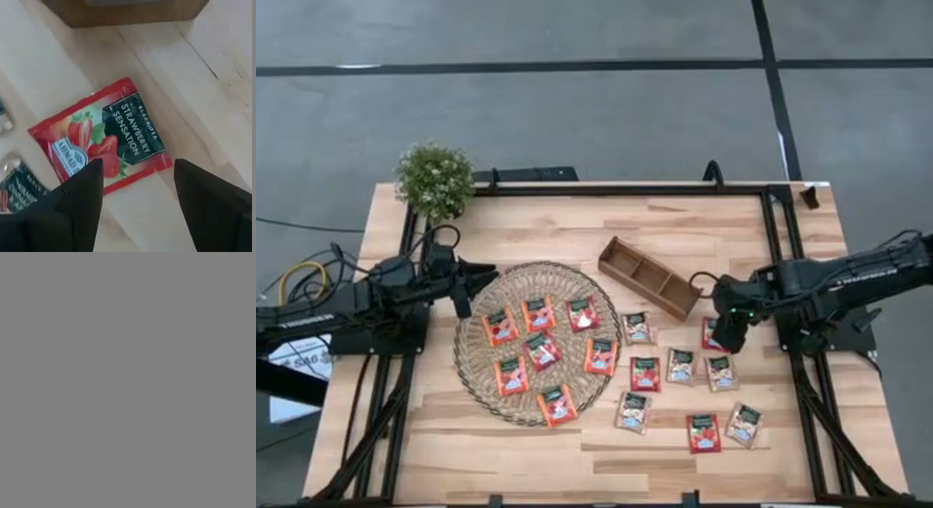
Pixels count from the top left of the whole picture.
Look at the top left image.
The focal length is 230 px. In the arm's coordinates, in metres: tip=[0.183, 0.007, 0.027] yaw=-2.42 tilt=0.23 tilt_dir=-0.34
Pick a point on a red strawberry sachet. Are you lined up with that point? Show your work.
Red strawberry sachet: pixel (100, 145)
Going straight down, the gripper lands at: (141, 146)
Gap right in the image ≈ -0.027 m
Gap up in the image ≈ 0.000 m
Image right, in the arm's axes = (cos(yaw), sin(yaw)) = (cos(-2.42), sin(-2.42)) = (-0.751, -0.661)
Image up, in the arm's axes = (-sin(yaw), cos(yaw)) = (0.661, -0.751)
Move = gap right × image right + gap up × image up = -0.027 × (-0.751, -0.661) + 0.000 × (0.661, -0.751) = (0.020, 0.018) m
Target = tip + move = (0.183, 0.007) + (0.020, 0.018) = (0.203, 0.025) m
Distance to move = √(0.020² + 0.018²) = 0.027 m
Lined up (within 0.02 m)? 0.027 ≥ 0.02, so no
